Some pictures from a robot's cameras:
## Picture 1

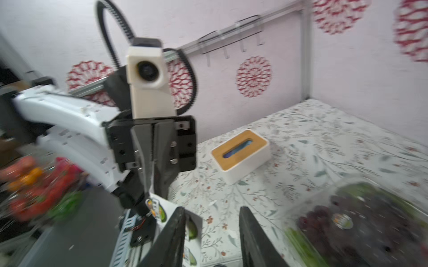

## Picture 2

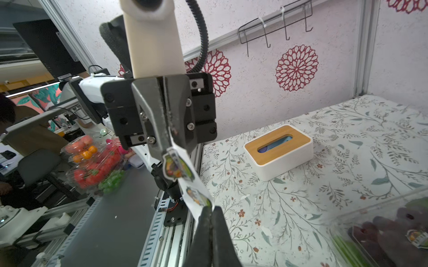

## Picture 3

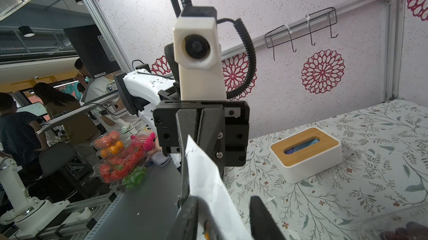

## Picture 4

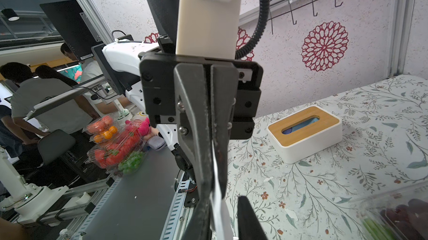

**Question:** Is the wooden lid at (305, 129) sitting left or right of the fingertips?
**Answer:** right

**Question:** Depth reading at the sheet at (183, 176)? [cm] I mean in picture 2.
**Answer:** 8.7

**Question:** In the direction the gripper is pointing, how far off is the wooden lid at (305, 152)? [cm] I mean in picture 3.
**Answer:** 31.1

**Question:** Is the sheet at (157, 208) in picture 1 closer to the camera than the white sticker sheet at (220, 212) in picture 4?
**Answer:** No

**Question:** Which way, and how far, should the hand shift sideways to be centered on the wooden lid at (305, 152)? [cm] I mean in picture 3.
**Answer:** 23.6 right

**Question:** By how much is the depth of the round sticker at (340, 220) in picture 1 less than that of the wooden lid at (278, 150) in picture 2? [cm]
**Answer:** 19.9

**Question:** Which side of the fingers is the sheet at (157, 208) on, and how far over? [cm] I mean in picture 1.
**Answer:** 3.8 left

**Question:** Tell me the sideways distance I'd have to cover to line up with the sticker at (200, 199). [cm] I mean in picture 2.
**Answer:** 0.8 left

